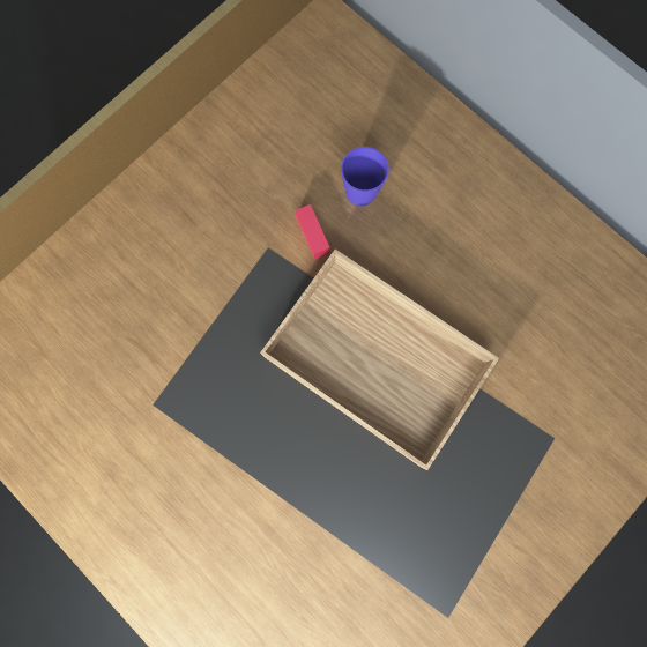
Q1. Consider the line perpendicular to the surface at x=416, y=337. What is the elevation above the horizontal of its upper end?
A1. Approx. 90 deg.

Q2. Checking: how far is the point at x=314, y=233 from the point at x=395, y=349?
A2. Approx. 25.4 cm.

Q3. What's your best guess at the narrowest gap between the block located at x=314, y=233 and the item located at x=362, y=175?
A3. Approx. 6.9 cm.

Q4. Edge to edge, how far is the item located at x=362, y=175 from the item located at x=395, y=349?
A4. Approx. 10.5 cm.

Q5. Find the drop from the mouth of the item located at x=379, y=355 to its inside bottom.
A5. Approx. 5.5 cm.

